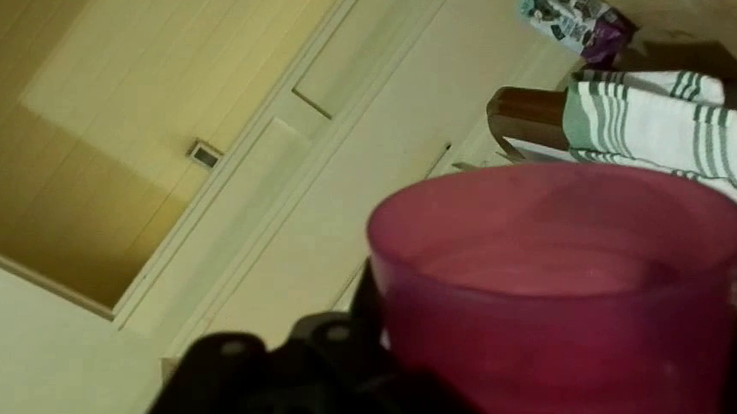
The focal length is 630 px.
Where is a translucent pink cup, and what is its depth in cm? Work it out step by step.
Pixel: (539, 340)
Opposite edges: (381, 293), (732, 299)
Size in the image = sqrt((732 - 381)^2 + (299 - 293)^2) = 351 px
Real size ≈ 6.8 cm
Depth = focal length * real size / size in the image = 630 * 6.8 / 351 = 12.2 cm
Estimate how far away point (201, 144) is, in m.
2.657
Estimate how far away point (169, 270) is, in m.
1.847
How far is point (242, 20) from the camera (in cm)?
262.5
